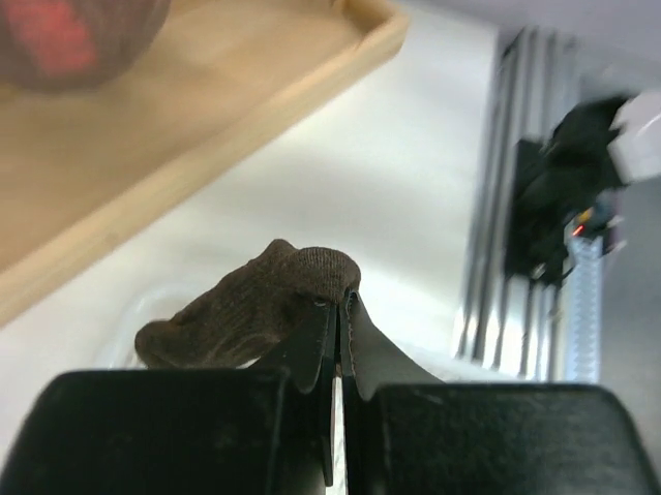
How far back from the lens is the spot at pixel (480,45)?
22.7in
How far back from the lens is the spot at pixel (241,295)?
6.0in
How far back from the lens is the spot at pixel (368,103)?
20.2in
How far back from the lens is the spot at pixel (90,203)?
16.2in
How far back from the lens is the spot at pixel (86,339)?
14.7in
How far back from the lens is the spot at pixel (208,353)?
6.1in
